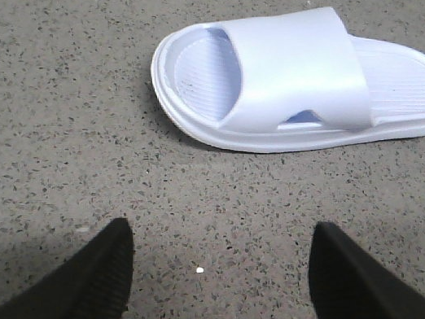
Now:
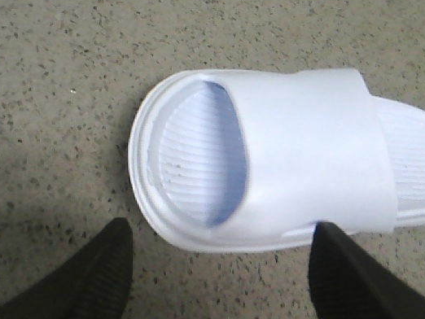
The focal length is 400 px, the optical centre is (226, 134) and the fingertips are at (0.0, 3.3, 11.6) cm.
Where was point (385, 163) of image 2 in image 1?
[356, 71]
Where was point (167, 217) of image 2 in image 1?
[184, 111]
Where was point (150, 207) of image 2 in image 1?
[170, 105]
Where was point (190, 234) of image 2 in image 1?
[202, 123]
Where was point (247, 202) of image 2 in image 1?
[243, 96]
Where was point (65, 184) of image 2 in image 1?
[109, 106]
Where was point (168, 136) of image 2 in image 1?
[181, 65]
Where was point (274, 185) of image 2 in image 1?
[264, 83]
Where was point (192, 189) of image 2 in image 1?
[203, 100]
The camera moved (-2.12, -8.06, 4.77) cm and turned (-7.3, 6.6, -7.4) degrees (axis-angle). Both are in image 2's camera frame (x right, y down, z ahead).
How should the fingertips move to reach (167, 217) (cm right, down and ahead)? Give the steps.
Match in image 1: (184, 111)
Lens distortion: small
Corrected for the turn = (184, 111) rotated by (7.3, -6.6, 7.4) degrees = (142, 50)
Parallax in y = 50 - 217 = -167 px
Pixels from centre = 50 - 134 = -84 px
Depth = (focal length * move down - pixels from centre * move ahead) / parallax = (400 * (-8.06) - (-84) * 4.77) / (-167) = (-3224 - (-400.68)) / (-167) = -2823.32 / (-167) = 16.9 cm
Right of the camera = (x - centre x) * depth / focal length = (167 - 226) * 16.9 / 400 = -2.5 cm
Down from the camera = (y - centre y) * depth / focal length = (217 - 134) * 16.9 / 400 = 3.5 cm
Offset = (right, down, depth) - fingertips = (-2.5, 3.5, 16.9) - (0.0, 3.3, 11.6) = (-2.5, 0.2, 5.3) cm
Would closing now pinch that exact spot? no
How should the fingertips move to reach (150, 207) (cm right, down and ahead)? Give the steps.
Match in image 1: (170, 105)
Lens distortion: small
Corrected for the turn = (170, 105) rotated by (7.3, -6.6, 7.4) degrees = (128, 41)
Parallax in y = 41 - 207 = -166 px
Pixels from centre = 41 - 134 = -93 px
Depth = (focal length * move down - pixels from centre * move ahead) / parallax = (400 * (-8.06) - (-93) * 4.77) / (-166) = (-3224 - (-443.61)) / (-166) = -2780.39 / (-166) = 16.7 cm
Right of the camera = (x - centre x) * depth / focal length = (150 - 226) * 16.7 / 400 = -3.2 cm
Down from the camera = (y - centre y) * depth / focal length = (207 - 134) * 16.7 / 400 = 3.0 cm
Offset = (right, down, depth) - fingertips = (-3.2, 3.0, 16.7) - (0.0, 3.3, 11.6) = (-3.2, -0.3, 5.1) cm
Would closing now pinch that exact spot? no
